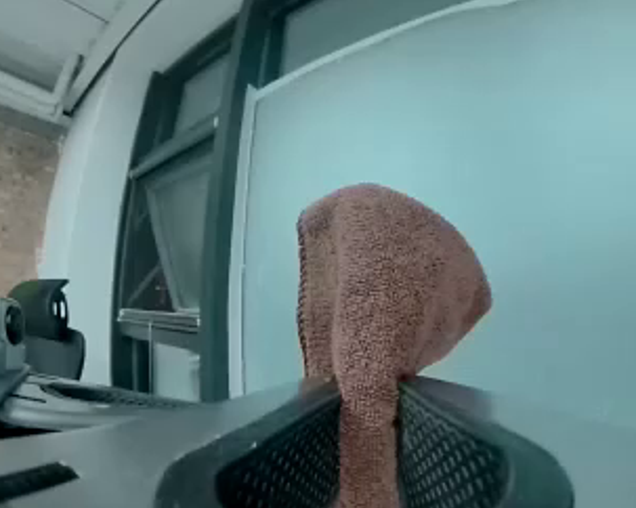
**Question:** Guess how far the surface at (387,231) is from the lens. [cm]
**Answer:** 8.9cm.

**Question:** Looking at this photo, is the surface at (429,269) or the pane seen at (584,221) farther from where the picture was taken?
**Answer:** The pane seen at (584,221).

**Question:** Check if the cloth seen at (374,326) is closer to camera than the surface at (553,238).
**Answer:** Yes.

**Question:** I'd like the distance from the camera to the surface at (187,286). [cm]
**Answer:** 138.6cm.

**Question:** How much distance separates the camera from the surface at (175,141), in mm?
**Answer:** 1335mm.

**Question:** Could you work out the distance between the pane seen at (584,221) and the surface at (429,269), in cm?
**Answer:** 67.9cm.

